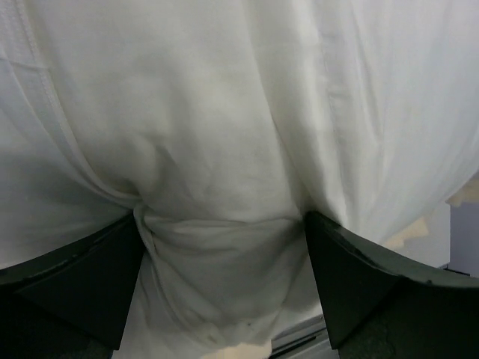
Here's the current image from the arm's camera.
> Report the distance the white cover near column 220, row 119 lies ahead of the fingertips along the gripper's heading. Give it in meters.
That'd be 0.011 meters.
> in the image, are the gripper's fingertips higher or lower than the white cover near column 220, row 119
The gripper's fingertips are lower in the image.
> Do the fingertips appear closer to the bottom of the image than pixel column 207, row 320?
No.
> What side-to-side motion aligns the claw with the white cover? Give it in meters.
Roughly 0.002 meters left for the white cover.
